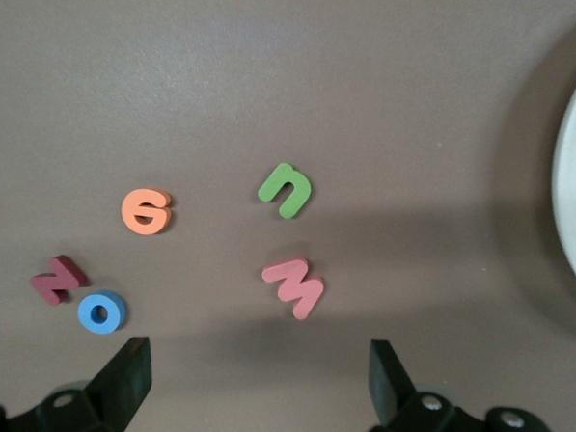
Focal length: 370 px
**Question:** Tell me how far into the scene point [4, 170] sits, measured from the camera. Round it.
**Answer:** 21 cm

**Question:** Could you estimate how far point [476, 144] is from the camera? Round it.
**Answer:** 20 cm

**Question:** What is the direct line distance between point [242, 320] and point [484, 94]? Round it.
**Answer:** 18 cm

**Question:** What's the distance from my viewpoint to point [502, 384]? Round it.
**Answer:** 22 cm

**Question:** how about point [224, 53], is it farther than 13 cm from the camera
**Answer:** yes

**Question:** How far from the camera would you say point [166, 90] is? Round it.
**Answer:** 20 cm

**Question:** How far does point [242, 320] lie from the point of view of this shot? Round it.
**Answer:** 22 cm

**Question:** i need the depth for point [484, 94]
Round it.
**Answer:** 19 cm

